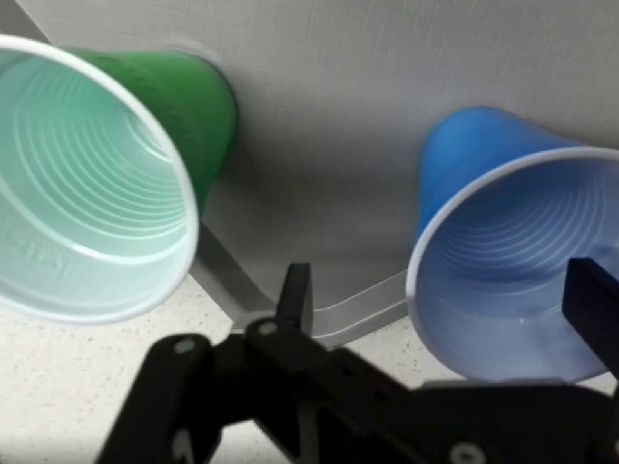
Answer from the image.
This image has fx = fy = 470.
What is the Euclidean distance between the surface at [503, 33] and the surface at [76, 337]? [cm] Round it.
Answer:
roughly 32 cm
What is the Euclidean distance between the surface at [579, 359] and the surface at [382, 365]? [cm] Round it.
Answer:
roughly 17 cm
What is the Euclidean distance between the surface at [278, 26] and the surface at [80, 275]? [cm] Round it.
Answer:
roughly 14 cm
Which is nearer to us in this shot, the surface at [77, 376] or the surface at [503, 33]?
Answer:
the surface at [503, 33]
